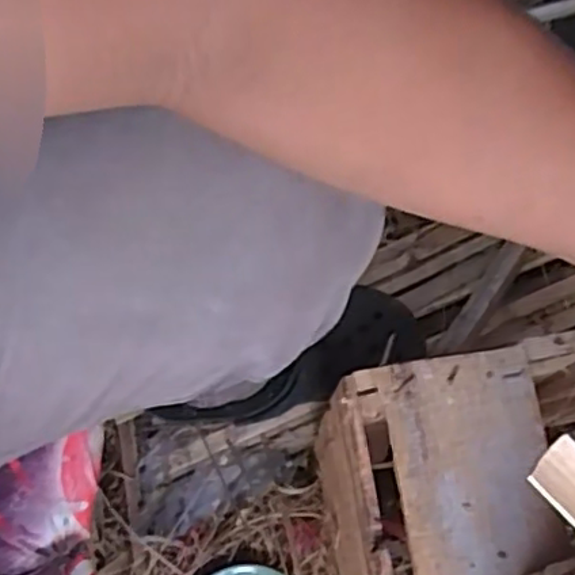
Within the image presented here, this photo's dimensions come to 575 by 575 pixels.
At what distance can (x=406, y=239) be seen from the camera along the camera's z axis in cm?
83.2

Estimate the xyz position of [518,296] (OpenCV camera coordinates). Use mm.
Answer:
(240, 12, 817)

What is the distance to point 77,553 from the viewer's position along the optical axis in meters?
0.509

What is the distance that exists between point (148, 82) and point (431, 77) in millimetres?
83

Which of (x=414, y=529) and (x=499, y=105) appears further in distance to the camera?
(x=414, y=529)

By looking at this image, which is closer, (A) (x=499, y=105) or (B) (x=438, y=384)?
(A) (x=499, y=105)

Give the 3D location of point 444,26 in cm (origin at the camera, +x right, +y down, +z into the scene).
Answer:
(4.5, -7.3, 23.6)

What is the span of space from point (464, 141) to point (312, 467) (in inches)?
21.92

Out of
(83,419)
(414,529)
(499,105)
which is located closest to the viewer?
(499,105)

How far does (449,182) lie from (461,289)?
0.562m

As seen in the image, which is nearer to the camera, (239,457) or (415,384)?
(415,384)

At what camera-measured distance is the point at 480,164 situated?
10.13 inches

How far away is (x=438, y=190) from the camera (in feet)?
0.866

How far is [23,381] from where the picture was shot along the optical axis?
31.5cm

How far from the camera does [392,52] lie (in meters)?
0.235

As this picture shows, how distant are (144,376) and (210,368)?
28mm

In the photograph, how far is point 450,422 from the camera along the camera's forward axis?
443 millimetres

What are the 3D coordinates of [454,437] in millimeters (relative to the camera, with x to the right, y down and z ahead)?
(97, 88, 441)

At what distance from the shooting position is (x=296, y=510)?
0.722 metres

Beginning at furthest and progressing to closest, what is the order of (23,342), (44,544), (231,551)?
(231,551) > (44,544) > (23,342)

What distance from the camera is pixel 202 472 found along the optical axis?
753 mm

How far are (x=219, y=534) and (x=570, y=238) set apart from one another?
1.750ft

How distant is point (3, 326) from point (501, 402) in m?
0.288
